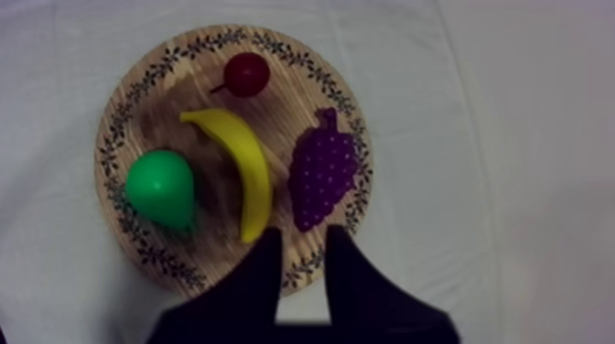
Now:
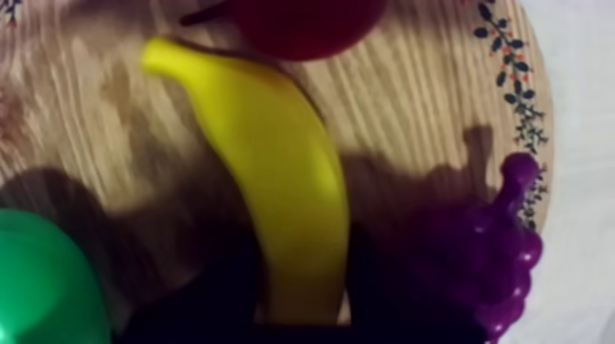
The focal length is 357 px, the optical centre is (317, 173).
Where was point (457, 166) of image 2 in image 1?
[315, 126]
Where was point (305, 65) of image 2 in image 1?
[249, 99]
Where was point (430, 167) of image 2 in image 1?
[304, 128]
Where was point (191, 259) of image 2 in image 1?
[223, 175]
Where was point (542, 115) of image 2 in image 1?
[348, 98]
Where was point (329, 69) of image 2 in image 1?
[258, 100]
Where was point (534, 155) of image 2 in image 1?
[350, 114]
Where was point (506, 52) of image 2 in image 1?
[323, 79]
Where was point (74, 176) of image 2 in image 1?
[175, 148]
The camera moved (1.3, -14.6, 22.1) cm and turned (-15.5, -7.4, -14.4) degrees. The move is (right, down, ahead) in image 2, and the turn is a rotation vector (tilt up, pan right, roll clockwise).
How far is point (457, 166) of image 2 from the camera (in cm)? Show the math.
In image 1: (315, 126)
Lens distortion: too large to triangulate
Estimated depth ~ 14.8 cm
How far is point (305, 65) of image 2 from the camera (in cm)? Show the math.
In image 1: (249, 99)
Lens distortion: small
Corrected for the turn = (249, 99) rotated by (15.5, 7.4, 14.4) degrees = (326, -18)
Disparity in y = -18 - 65 = -83 px
Pixels from centre = -18 - 173 = -191 px
Depth = (focal length * move down - pixels from centre * move ahead) / disparity = (357 * (-14.6) - (-191) * 22.1) / (-83) = (-5212.2 - (-4221.1)) / (-83) = -991.1 / (-83) = 11.9 cm
